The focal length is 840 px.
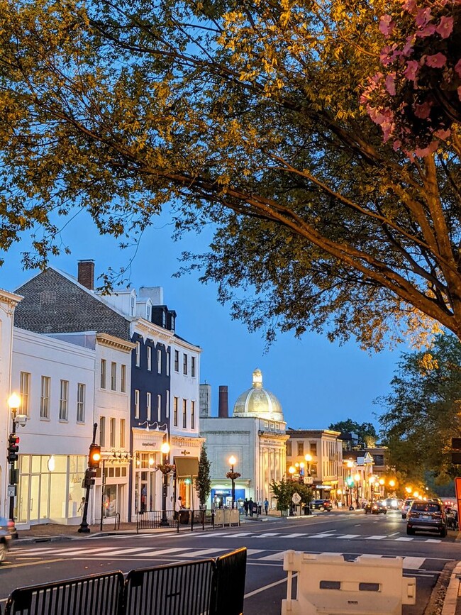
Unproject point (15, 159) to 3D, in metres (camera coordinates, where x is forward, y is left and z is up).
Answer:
(12.10, 3.10, 2.13)

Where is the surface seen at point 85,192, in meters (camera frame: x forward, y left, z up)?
(12.64, 2.19, 1.74)

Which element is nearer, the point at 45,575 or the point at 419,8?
the point at 419,8

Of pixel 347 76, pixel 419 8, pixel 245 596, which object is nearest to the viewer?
pixel 419 8

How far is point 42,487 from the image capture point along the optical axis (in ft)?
138

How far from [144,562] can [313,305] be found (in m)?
7.28

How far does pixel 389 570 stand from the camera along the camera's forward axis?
1195cm

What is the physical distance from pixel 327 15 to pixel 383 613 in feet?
27.7

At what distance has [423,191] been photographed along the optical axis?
12.3 m

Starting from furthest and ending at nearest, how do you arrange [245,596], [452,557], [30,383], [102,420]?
[102,420], [30,383], [452,557], [245,596]

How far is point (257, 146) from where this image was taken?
40.5 feet

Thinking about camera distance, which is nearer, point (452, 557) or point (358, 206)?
point (358, 206)

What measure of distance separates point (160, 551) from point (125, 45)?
49.7 ft

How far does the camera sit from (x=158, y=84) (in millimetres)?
12008

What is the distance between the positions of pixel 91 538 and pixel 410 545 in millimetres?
13332

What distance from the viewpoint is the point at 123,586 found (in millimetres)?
7527

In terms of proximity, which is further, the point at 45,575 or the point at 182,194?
the point at 45,575

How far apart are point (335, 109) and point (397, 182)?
1517 mm

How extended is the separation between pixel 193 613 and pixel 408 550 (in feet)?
63.2

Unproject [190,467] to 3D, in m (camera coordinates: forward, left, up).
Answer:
(60.78, 2.91, -11.64)

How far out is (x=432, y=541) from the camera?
3341 cm

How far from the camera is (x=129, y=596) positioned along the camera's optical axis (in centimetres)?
760

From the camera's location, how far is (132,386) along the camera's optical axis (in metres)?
52.8
